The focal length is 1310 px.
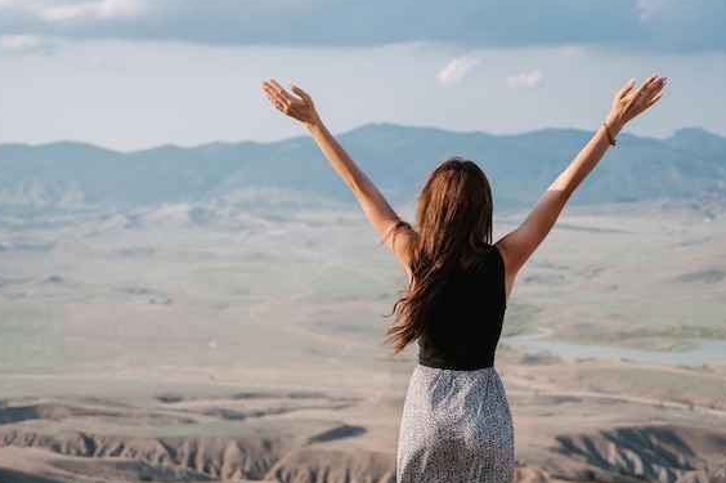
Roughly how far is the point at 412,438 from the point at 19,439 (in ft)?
199

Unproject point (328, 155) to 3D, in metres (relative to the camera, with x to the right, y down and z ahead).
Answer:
(-0.14, -0.34, 5.21)

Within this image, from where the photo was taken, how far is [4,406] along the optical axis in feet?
245

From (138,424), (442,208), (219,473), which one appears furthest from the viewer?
(138,424)

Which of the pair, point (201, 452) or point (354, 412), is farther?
point (354, 412)

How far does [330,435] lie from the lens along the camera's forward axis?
63.8 meters

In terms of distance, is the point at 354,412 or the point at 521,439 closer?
the point at 521,439

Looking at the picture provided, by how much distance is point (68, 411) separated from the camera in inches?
2914

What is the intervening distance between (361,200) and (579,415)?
2663 inches

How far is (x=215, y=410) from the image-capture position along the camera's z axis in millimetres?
77249

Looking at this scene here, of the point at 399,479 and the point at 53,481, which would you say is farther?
the point at 53,481

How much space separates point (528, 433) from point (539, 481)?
14444mm

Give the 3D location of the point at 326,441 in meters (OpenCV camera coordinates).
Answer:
(-1.75, 9.50, 62.37)

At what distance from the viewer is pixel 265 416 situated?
74246mm

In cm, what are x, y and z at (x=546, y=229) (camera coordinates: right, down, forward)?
(69, -4, 495)

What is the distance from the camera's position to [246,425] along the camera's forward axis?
67.1 metres

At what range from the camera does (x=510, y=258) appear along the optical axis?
480 centimetres

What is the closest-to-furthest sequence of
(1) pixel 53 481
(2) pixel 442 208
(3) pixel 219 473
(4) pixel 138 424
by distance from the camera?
1. (2) pixel 442 208
2. (1) pixel 53 481
3. (3) pixel 219 473
4. (4) pixel 138 424

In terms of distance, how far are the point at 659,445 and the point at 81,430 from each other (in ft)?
93.3

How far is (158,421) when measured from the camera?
69.9 m

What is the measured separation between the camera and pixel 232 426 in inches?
2620

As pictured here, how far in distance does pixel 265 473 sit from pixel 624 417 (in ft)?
68.0

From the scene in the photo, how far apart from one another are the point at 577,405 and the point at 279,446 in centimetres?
2273
